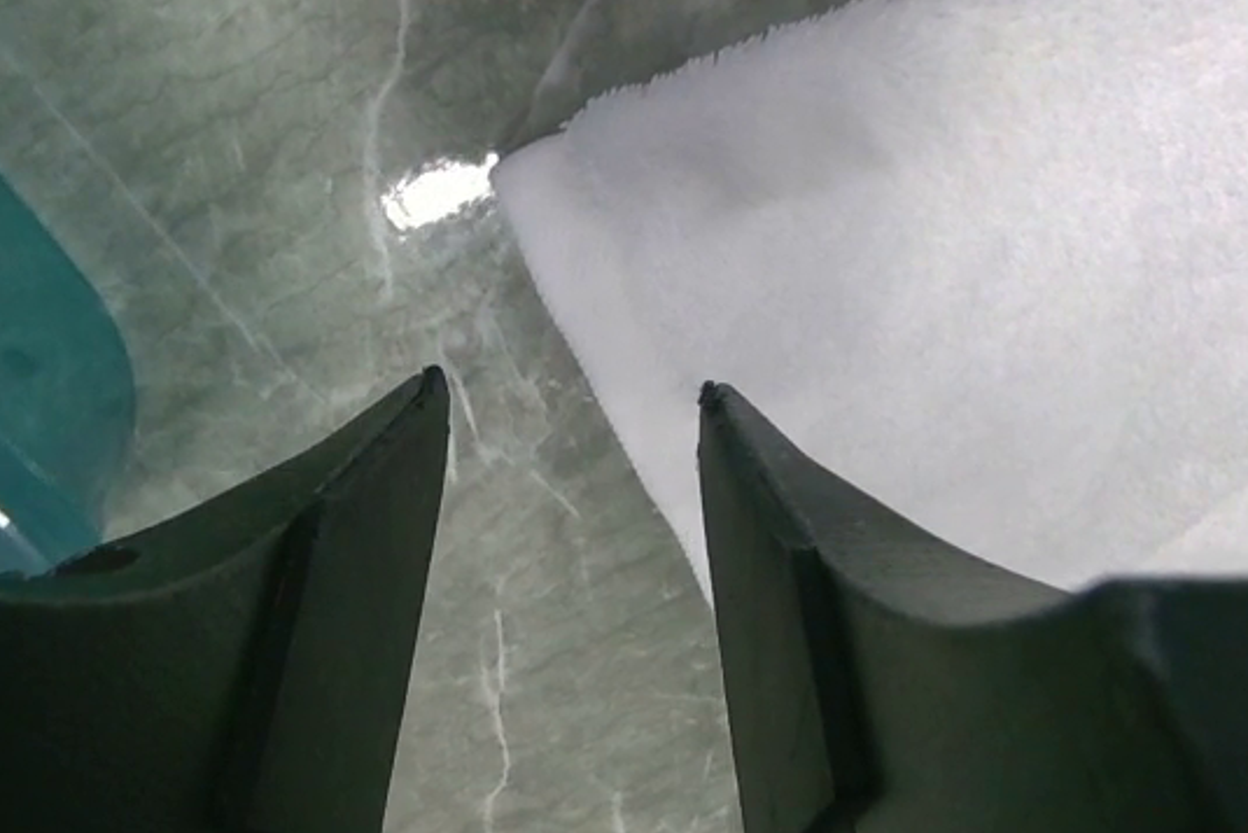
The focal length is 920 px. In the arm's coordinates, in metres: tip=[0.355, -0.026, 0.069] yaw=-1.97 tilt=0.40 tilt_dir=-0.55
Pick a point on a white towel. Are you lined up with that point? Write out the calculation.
White towel: pixel (1008, 220)
Going straight down, the gripper lands at: (567, 253)
Gap right in the image ≈ 0.092 m
Gap up in the image ≈ 0.010 m
Image right, in the arm's axes = (cos(yaw), sin(yaw)) = (cos(-1.97), sin(-1.97)) = (-0.389, -0.921)
Image up, in the arm's axes = (-sin(yaw), cos(yaw)) = (0.921, -0.389)
Move = gap right × image right + gap up × image up = 0.092 × (-0.389, -0.921) + 0.010 × (0.921, -0.389) = (-0.027, -0.089) m
Target = tip + move = (0.355, -0.026) + (-0.027, -0.089) = (0.328, -0.115) m
Length of the move = √((-0.027)² + (-0.089)²) = 0.093 m
Lined up (within 0.02 m)? 0.093 ≥ 0.02, so no
